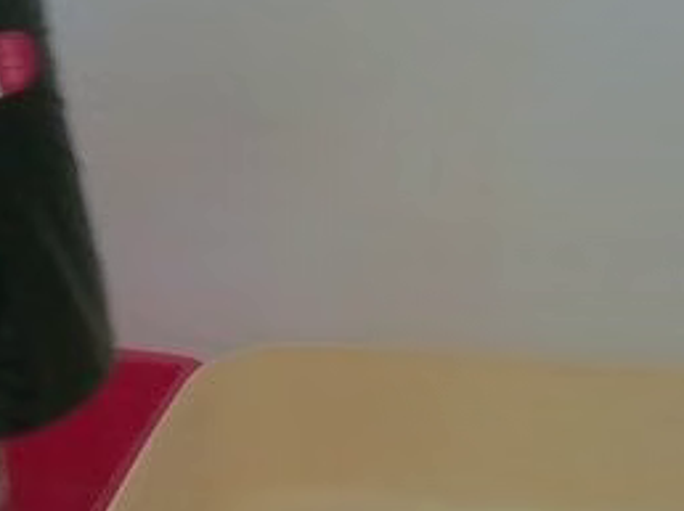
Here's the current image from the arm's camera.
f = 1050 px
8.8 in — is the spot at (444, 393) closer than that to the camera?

nope

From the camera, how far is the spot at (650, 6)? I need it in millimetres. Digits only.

427

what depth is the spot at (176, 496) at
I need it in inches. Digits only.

14.9

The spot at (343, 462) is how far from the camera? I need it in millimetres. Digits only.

427

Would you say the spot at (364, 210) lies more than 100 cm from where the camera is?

nope

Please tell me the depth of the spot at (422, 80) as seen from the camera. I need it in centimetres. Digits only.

44.9

